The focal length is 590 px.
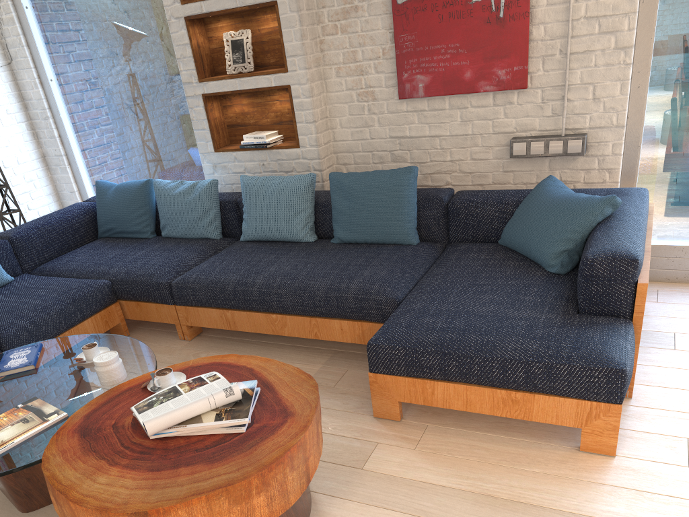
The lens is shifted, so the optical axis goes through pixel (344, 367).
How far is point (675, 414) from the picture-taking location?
2.39 m

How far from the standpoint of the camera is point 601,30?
2.95m

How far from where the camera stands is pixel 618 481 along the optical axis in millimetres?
2109

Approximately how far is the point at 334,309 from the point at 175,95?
246 centimetres

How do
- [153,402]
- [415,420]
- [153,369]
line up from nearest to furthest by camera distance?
[153,402], [153,369], [415,420]

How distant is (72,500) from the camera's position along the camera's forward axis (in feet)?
5.59

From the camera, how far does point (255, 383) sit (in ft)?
6.76

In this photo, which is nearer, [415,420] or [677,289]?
[415,420]

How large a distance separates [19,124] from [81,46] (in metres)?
0.88

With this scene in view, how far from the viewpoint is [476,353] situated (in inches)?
89.4

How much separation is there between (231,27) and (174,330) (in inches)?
77.4

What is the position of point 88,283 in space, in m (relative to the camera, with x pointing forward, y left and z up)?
(3.50, 1.53, 0.50)

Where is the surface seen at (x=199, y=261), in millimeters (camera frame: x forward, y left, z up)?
(3666, 906, 664)

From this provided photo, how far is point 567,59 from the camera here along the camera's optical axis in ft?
10.0

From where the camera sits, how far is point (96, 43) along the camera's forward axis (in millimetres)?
4348

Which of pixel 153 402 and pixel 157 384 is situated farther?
pixel 157 384

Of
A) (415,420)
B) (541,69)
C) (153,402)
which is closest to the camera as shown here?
(153,402)

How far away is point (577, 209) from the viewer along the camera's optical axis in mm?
2680

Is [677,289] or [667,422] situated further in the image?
[677,289]

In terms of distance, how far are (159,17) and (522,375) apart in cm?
362

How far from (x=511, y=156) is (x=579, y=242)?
3.09ft

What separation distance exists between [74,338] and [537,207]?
233 centimetres

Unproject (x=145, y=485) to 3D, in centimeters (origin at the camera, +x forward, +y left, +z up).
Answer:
(172, 58, -35)
